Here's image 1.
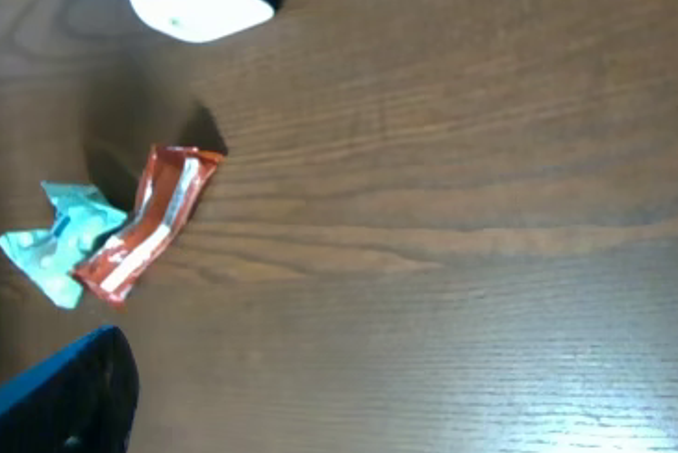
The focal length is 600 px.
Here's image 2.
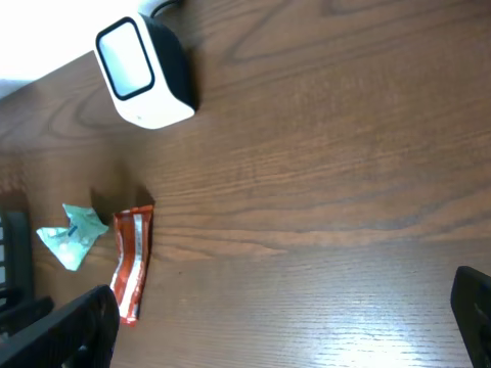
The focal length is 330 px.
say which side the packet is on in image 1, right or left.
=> left
